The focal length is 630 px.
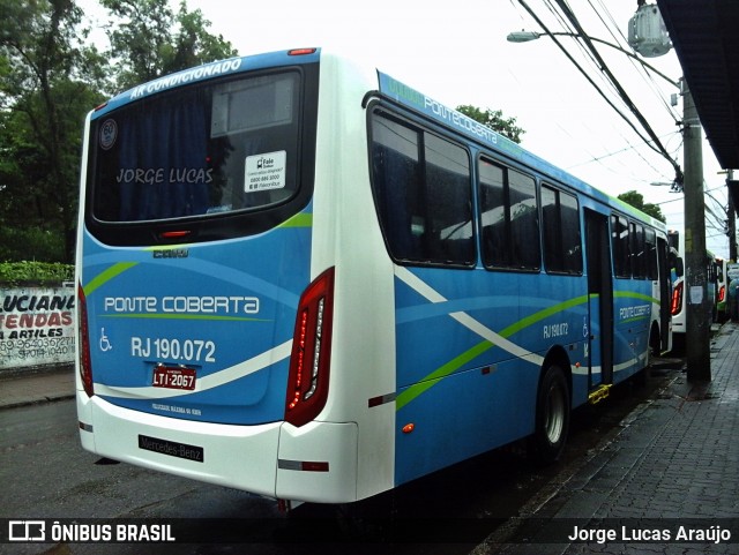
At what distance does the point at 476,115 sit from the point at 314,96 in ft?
84.8

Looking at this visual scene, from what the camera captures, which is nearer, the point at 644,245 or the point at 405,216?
the point at 405,216

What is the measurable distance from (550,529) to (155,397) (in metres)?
2.80

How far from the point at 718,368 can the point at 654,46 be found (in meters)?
6.94

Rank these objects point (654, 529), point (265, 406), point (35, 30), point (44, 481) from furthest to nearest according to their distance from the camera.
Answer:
point (35, 30), point (44, 481), point (654, 529), point (265, 406)

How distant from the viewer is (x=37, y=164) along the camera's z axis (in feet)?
76.7

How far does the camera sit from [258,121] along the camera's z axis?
3699mm

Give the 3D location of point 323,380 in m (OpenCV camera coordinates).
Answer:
(-0.24, 0.53, 3.28)

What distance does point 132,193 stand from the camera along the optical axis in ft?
13.9

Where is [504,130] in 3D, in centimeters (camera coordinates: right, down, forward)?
(603, -658, 2831)

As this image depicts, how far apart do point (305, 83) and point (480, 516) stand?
339 cm

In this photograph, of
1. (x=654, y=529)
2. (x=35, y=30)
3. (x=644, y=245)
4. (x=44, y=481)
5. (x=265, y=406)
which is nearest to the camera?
(x=265, y=406)

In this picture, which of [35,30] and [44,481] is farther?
[35,30]

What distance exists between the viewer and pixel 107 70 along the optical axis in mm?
20719

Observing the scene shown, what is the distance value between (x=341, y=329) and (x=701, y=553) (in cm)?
270

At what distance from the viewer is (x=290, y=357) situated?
3.36 meters

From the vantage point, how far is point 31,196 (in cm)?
2452

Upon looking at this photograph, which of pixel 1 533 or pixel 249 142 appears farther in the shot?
pixel 1 533

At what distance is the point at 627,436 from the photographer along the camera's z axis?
23.3ft

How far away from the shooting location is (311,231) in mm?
3367

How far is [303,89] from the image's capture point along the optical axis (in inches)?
139

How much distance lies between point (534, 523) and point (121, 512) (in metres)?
3.09

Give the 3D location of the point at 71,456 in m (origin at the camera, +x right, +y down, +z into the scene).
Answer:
(-3.09, 1.85, 6.54)
